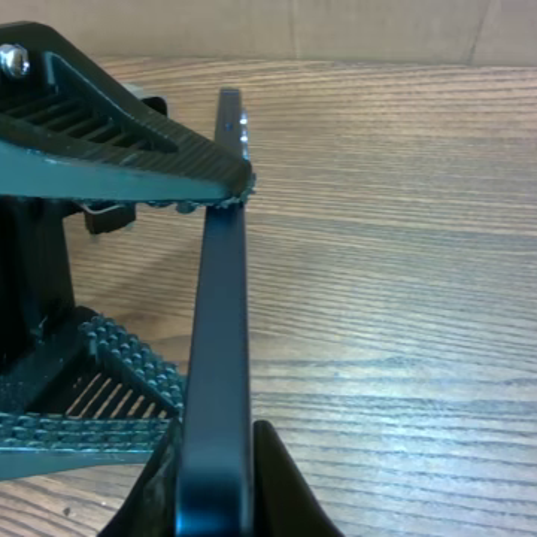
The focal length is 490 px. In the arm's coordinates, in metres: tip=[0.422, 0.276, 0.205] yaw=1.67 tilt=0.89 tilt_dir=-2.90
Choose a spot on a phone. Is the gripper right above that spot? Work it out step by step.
Phone: at (217, 342)
Where the gripper would land: (233, 444)
Error right in the picture ≈ 0.003 m
Error up in the picture ≈ 0.011 m
Picture right, in the arm's axes = (cos(yaw), sin(yaw)) = (cos(1.67), sin(1.67)) = (-0.099, 0.995)
Picture up, in the arm's axes = (-sin(yaw), cos(yaw)) = (-0.995, -0.099)
Move = error right × picture right + error up × picture up = 0.003 × (-0.099, 0.995) + 0.011 × (-0.995, -0.099) = (-0.011, 0.002) m
New position = tip + move = (0.422, 0.276) + (-0.011, 0.002) = (0.411, 0.278) m
Length of the move = √((-0.011)² + 0.002²) = 0.011 m
Lined up (within 0.02 m)? 0.011 < 0.02, so yes
